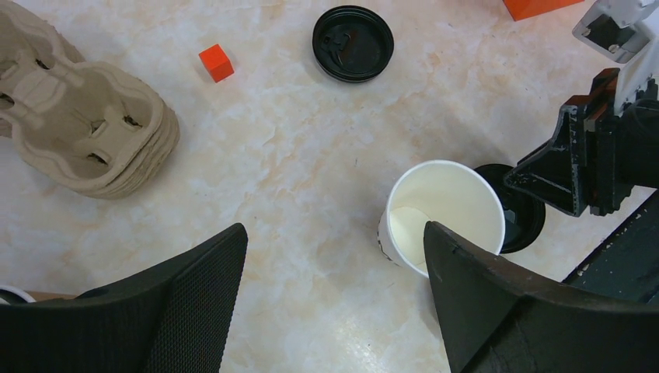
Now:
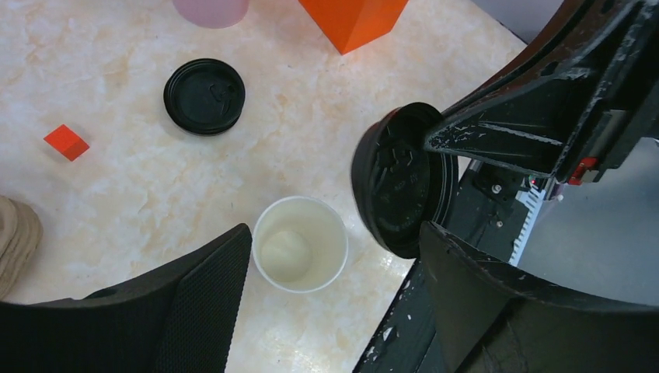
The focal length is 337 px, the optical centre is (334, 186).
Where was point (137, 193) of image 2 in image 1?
[266, 126]
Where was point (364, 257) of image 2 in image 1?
hidden
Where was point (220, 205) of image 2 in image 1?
[344, 158]
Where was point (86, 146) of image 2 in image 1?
[231, 70]
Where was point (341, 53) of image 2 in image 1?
[515, 18]
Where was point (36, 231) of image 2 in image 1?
[174, 135]
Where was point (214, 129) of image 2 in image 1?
[354, 77]
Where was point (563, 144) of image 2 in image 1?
moved
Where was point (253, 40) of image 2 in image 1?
out of view
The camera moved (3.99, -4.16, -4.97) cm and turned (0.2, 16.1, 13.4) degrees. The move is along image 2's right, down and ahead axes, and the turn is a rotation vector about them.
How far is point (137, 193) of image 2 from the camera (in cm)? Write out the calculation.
In image 1: (266, 126)
Lens distortion: small
Corrected for the turn = (266, 126) rotated by (-0.2, -16.1, -13.4) degrees = (145, 152)
Shift in y = 152 - 193 = -41 px
Pixels from centre = 152 - 186 = -34 px
Depth = (focal length · move down - pixels from centre · move ahead) / shift = (337 · (-4.16) - (-34) · (-4.97)) / (-41) = (-1401.92 - 168.98) / (-41) = -1570.9 / (-41) = 38.3 cm
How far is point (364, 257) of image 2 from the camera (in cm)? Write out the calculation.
In image 1: hidden, so can't triangulate
Depth by eye ≈ 43.2 cm
